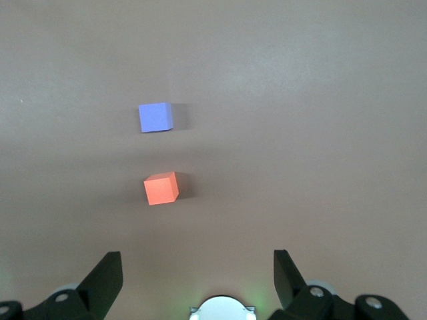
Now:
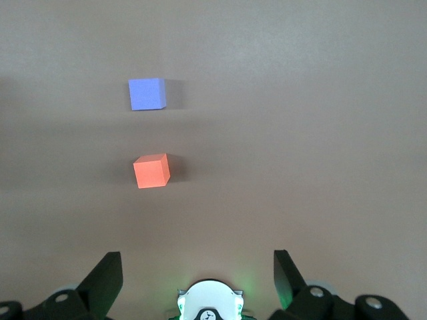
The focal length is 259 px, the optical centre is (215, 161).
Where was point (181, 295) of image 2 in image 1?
[193, 312]
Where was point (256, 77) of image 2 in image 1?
[254, 97]
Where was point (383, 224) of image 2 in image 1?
[391, 233]
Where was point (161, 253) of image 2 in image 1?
[172, 269]
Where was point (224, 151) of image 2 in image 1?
[229, 167]
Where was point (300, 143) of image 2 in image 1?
[300, 156]
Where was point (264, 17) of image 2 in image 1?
[258, 43]
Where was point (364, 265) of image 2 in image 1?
[376, 276]
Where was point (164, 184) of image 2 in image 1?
[173, 200]
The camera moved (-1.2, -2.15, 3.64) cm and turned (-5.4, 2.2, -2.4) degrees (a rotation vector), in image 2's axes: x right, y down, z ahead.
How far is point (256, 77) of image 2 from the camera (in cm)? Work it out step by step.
Same point in image 1: (254, 97)
Lens distortion: small
Without the rotation = (254, 97) rotated by (5.4, -2.2, 2.4) degrees = (248, 72)
Parallax in x = 248 − 256 = -8 px, too small to triangulate
Depth by eye ≈ 55.7 cm
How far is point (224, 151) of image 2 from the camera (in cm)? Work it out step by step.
Same point in image 1: (229, 167)
Lens distortion: small
Without the rotation = (229, 167) rotated by (5.4, -2.2, 2.4) degrees = (219, 143)
Parallax in y = 143 − 151 = -8 px, too small to triangulate
Depth by eye ≈ 61.0 cm
